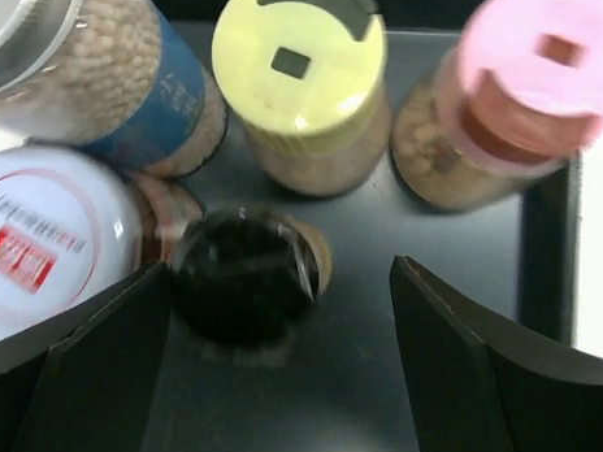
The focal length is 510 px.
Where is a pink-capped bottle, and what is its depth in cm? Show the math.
Location: (538, 74)
Endpoints: (457, 42), (571, 156)
Size in pixels = sqrt((571 - 457)**2 + (156 - 42)**2) = 161 px
True size ~ 4.1 cm
Distance = focal length * true size / size in pixels = 510 * 4.1 / 161 = 13.0 cm
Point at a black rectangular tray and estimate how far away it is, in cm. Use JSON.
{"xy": [311, 435], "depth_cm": 23.3}
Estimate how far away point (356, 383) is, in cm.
23.3
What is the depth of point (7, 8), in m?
0.097
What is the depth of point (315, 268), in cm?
14.7
